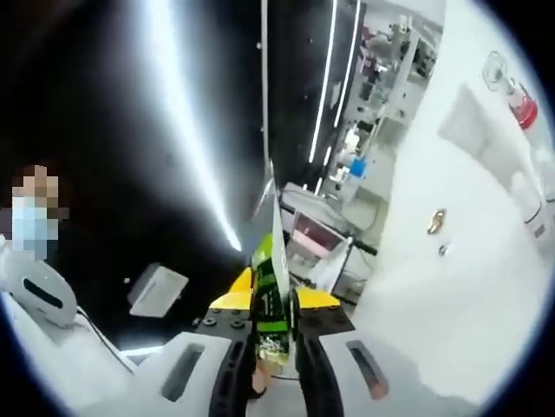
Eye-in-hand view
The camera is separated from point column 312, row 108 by 394.3 centimetres.
